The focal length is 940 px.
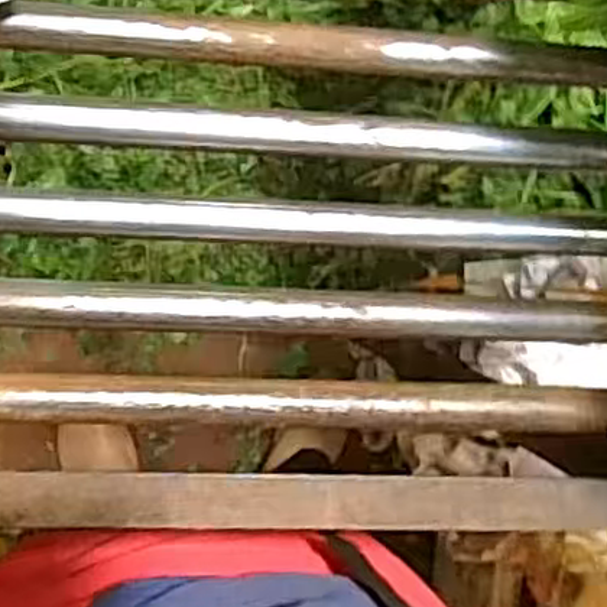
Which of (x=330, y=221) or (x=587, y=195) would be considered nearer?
(x=330, y=221)

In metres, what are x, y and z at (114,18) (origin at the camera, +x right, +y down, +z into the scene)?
(-0.097, -0.147, 0.468)

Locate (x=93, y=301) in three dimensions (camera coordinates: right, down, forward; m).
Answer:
(-0.108, -0.002, 0.485)

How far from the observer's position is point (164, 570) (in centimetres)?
63.2

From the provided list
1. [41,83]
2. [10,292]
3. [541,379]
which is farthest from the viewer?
[41,83]

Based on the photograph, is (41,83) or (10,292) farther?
(41,83)

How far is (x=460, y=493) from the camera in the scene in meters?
0.518

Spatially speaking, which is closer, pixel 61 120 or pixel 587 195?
pixel 61 120

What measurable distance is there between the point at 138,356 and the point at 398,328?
829mm

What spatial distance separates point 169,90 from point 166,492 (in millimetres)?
781

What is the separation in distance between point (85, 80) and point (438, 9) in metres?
0.478

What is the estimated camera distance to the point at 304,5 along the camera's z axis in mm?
1181

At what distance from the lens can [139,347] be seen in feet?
4.253

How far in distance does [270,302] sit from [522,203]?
485mm

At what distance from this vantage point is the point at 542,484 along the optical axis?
0.524 meters

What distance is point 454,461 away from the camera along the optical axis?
36.31 inches

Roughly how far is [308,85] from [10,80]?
1.242 feet

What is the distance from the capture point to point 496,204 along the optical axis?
2.988 ft

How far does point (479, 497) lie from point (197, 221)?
0.683ft

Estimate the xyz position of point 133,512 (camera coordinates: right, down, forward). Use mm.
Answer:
(-85, 102, 487)

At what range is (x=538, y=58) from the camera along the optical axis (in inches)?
19.98

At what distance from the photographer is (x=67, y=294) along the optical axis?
482mm

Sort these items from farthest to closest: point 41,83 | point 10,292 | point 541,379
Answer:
point 41,83 → point 541,379 → point 10,292
